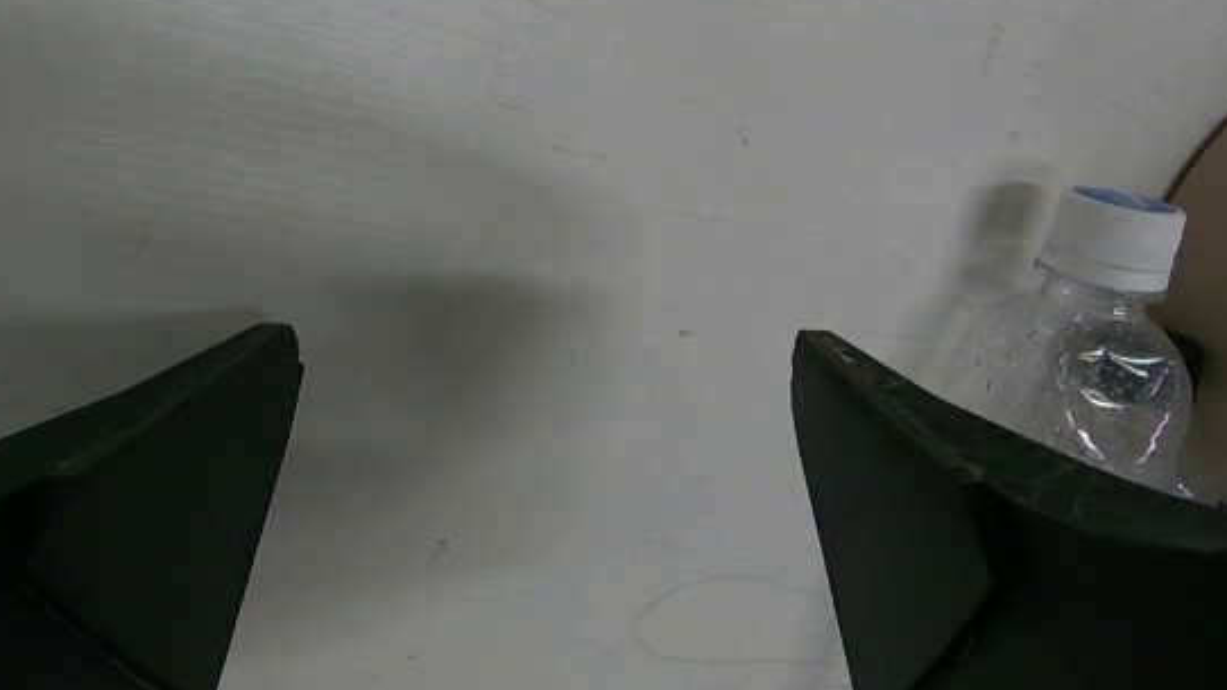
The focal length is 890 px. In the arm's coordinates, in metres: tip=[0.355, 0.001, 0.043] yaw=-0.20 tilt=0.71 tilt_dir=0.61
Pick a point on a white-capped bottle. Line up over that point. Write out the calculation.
White-capped bottle: at (1105, 354)
Spot straight below the gripper: (456, 275)
Offset right in the image ≈ 0.165 m
Offset up in the image ≈ -0.044 m
Image right, in the arm's axes = (cos(yaw), sin(yaw)) = (cos(-0.20), sin(-0.20)) = (0.980, -0.199)
Image up, in the arm's axes = (-sin(yaw), cos(yaw)) = (0.199, 0.980)
Move = offset right × image right + offset up × image up = 0.165 × (0.980, -0.199) + (-0.044) × (0.199, 0.980) = (0.153, -0.076) m
Target = tip + move = (0.355, 0.001) + (0.153, -0.076) = (0.508, -0.075) m
Length of the move = √(0.153² + (-0.076)²) = 0.171 m
Lined up before moving (within 0.02 m)? 0.171 ≥ 0.02, so no
